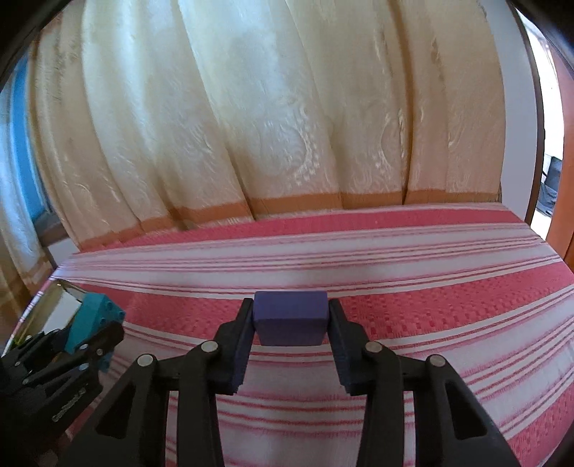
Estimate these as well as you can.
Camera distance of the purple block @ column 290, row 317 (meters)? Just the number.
0.102
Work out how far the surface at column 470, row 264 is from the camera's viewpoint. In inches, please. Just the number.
7.8
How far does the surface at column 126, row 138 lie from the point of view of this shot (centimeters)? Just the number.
27.2
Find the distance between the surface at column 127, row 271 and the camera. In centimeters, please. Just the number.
30.3
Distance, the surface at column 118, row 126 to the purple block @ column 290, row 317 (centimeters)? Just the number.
41.4
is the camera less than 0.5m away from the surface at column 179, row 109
yes
